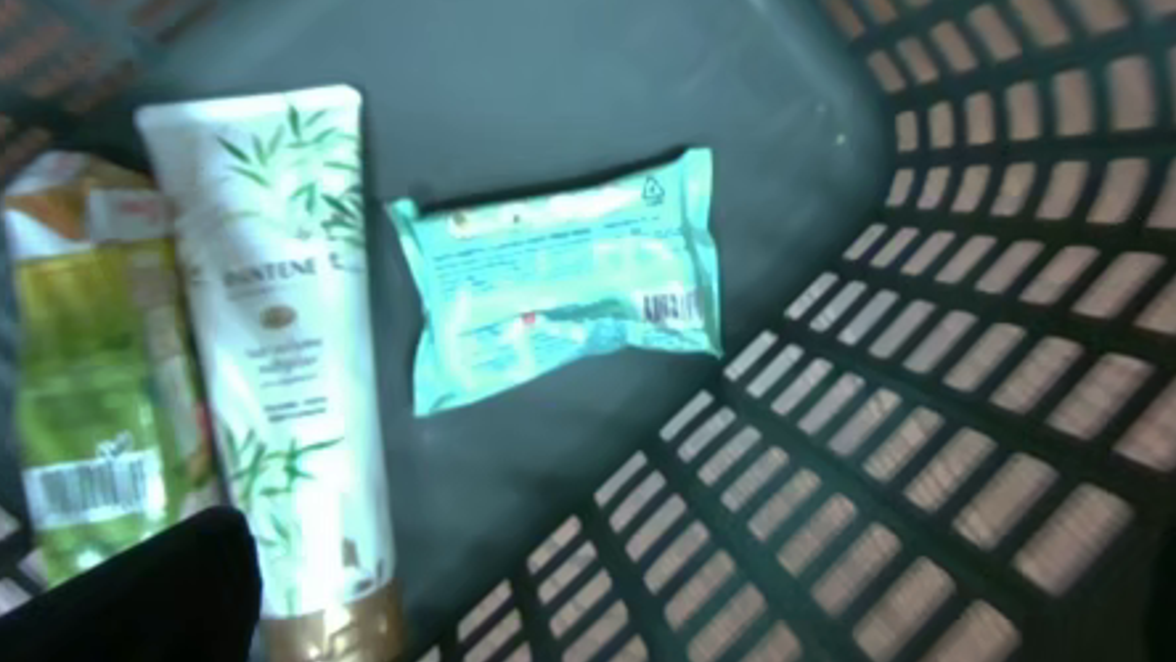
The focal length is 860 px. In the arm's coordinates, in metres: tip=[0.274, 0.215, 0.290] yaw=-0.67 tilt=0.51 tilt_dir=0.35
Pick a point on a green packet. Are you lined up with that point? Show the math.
Green packet: pixel (562, 276)
Going straight down, the gripper lands at: (502, 320)
Error right in the image ~ 0.023 m
Error up in the image ~ 0.017 m
Image right, in the arm's axes = (cos(yaw), sin(yaw)) = (cos(-0.67), sin(-0.67)) = (0.784, -0.621)
Image up, in the arm's axes = (-sin(yaw), cos(yaw)) = (0.621, 0.784)
Move = error right * image right + error up * image up = 0.023 * (0.784, -0.621) + 0.017 * (0.621, 0.784) = (0.029, -0.001) m
New position = tip + move = (0.274, 0.215) + (0.029, -0.001) = (0.303, 0.214) m
Distance to move = sqrt(0.029**2 + (-0.001)**2) = 0.029 m
Lined up (within 0.02 m)? 0.029 >= 0.02, so no
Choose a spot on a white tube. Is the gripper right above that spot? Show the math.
White tube: pixel (255, 154)
Going straight down, the gripper lands at: (502, 320)
Error right in the image ~ -0.088 m
Error up in the image ~ 0.061 m
Image right, in the arm's axes = (cos(yaw), sin(yaw)) = (cos(-0.67), sin(-0.67)) = (0.784, -0.621)
Image up, in the arm's axes = (-sin(yaw), cos(yaw)) = (0.621, 0.784)
Move = error right * image right + error up * image up = -0.088 * (0.784, -0.621) + 0.061 * (0.621, 0.784) = (-0.031, 0.102) m
New position = tip + move = (0.274, 0.215) + (-0.031, 0.102) = (0.243, 0.317) m
Distance to move = sqrt((-0.031)**2 + 0.102**2) = 0.107 m
Lined up (within 0.02 m)? 0.107 >= 0.02, so no
